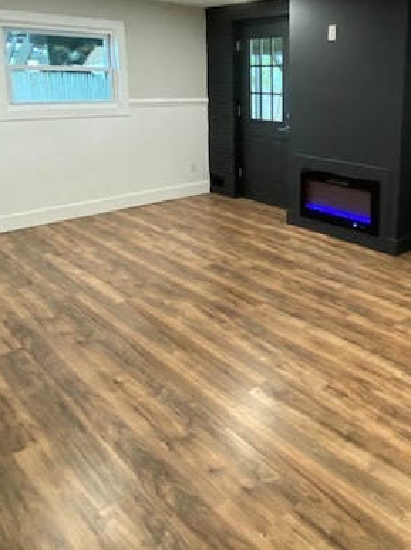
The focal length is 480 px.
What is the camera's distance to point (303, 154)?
14.6 feet

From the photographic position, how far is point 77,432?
7.66 ft

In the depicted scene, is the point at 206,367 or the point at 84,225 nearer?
the point at 206,367

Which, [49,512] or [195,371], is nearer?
[49,512]

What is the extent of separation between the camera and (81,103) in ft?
16.5

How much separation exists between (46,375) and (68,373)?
102mm

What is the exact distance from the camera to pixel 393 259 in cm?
385

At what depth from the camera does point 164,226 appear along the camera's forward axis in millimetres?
4971

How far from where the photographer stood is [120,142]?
540 cm

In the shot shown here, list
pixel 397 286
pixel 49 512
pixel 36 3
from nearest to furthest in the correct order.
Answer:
pixel 49 512 → pixel 397 286 → pixel 36 3

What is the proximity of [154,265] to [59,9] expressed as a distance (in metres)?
2.74

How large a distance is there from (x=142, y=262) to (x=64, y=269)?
0.57 m

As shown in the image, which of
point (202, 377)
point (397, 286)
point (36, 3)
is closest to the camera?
point (202, 377)

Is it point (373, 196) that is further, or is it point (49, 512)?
point (373, 196)

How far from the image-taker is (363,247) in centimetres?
412

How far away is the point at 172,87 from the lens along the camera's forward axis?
18.1ft

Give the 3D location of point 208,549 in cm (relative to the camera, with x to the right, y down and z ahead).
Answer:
(4, 83, 175)

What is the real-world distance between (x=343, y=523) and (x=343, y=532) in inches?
1.2

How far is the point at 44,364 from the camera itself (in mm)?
2824

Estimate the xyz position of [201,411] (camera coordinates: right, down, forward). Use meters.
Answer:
(0.02, 0.57, 2.36)

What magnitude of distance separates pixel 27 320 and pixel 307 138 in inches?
107

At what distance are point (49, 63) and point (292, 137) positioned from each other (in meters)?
2.51

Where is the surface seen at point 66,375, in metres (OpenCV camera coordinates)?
(-0.64, 0.44, 2.72)
